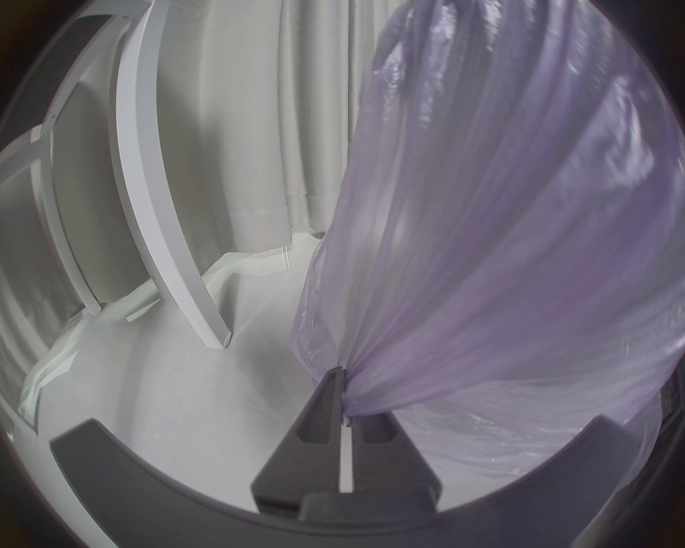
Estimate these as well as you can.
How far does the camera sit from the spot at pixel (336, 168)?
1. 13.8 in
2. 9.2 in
1

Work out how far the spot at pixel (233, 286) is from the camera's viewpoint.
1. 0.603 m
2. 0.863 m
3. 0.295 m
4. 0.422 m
3

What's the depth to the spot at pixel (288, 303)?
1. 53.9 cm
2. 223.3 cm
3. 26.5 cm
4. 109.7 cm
3

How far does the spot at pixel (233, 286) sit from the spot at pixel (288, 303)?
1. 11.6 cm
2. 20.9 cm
1

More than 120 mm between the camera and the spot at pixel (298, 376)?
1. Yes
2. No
1

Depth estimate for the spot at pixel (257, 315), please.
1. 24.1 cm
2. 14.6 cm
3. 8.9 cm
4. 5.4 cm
1

